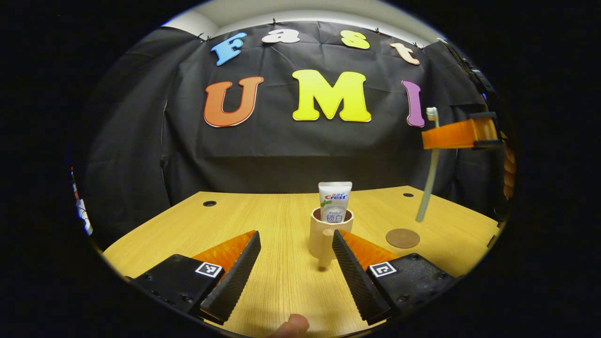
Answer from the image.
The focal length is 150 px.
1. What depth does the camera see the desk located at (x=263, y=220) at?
0.386 m.
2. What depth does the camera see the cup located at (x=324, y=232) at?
0.196 m.
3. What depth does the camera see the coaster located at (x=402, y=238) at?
0.250 m.
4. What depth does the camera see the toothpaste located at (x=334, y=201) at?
0.195 m.
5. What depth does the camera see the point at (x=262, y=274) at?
0.188 m.
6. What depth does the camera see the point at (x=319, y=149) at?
0.591 m.
